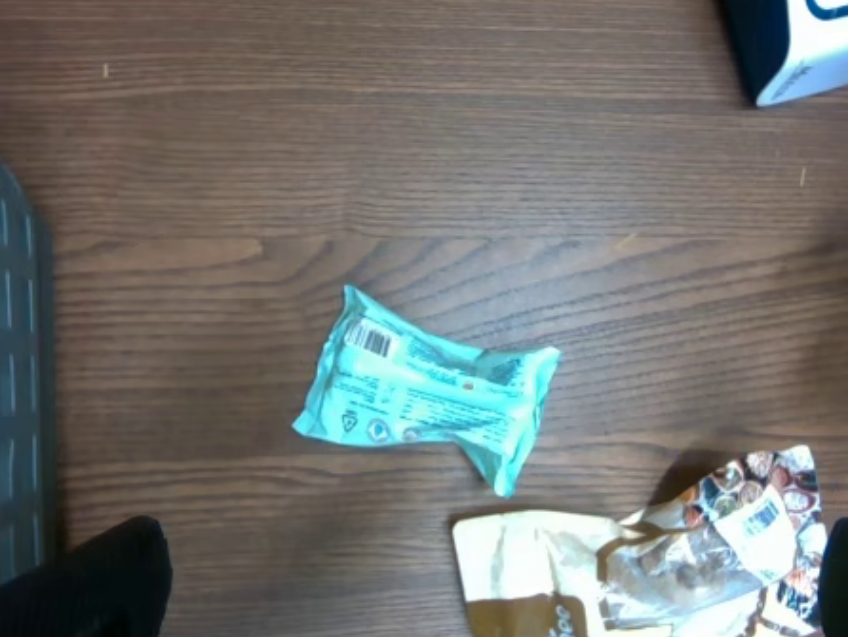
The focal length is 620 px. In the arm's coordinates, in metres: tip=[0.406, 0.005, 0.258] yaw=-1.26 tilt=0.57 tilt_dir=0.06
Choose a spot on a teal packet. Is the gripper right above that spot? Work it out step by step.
Teal packet: at (409, 386)
Where the gripper would land: (412, 440)
Offset right in the image ≈ -0.002 m
Offset up in the image ≈ 0.029 m
Image right, in the arm's axes = (cos(yaw), sin(yaw)) = (cos(-1.26), sin(-1.26)) = (0.306, -0.952)
Image up, in the arm's axes = (-sin(yaw), cos(yaw)) = (0.952, 0.306)
Move = offset right * image right + offset up * image up = -0.002 * (0.306, -0.952) + 0.029 * (0.952, 0.306) = (0.027, 0.011) m
Goal = tip + move = (0.406, 0.005) + (0.027, 0.011) = (0.433, 0.016) m
Length of the move = sqrt(0.027^2 + 0.011^2) = 0.029 m
Lined up (within 0.02 m)? 0.029 >= 0.02, so no
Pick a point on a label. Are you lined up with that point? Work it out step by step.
Label: at (755, 529)
Where the gripper would land: (412, 440)
Offset right in the image ≈ 0.202 m
Offset up in the image ≈ -0.052 m
Image right, in the arm's axes = (cos(yaw), sin(yaw)) = (cos(-1.26), sin(-1.26)) = (0.306, -0.952)
Image up, in the arm's axes = (-sin(yaw), cos(yaw)) = (0.952, 0.306)
Move = offset right * image right + offset up * image up = 0.202 * (0.306, -0.952) + (-0.052) * (0.952, 0.306) = (0.012, -0.208) m
Goal = tip + move = (0.406, 0.005) + (0.012, -0.208) = (0.418, -0.203) m
Length of the move = sqrt(0.012^2 + (-0.208)^2) = 0.208 m
Lined up (within 0.02 m)? 0.208 >= 0.02, so no
